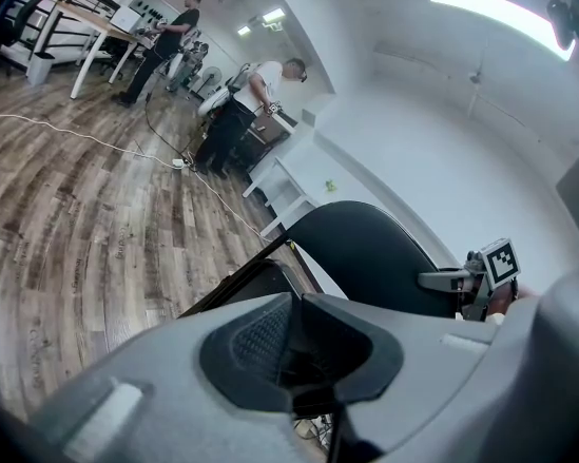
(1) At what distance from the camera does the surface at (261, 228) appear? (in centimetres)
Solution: 205cm
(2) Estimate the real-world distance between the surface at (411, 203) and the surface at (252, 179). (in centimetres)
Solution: 255cm
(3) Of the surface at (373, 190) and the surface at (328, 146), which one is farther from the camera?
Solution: the surface at (328, 146)
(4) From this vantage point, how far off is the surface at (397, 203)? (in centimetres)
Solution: 163cm
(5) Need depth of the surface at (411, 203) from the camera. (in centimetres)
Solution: 149cm
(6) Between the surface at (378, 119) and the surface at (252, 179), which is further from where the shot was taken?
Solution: the surface at (252, 179)
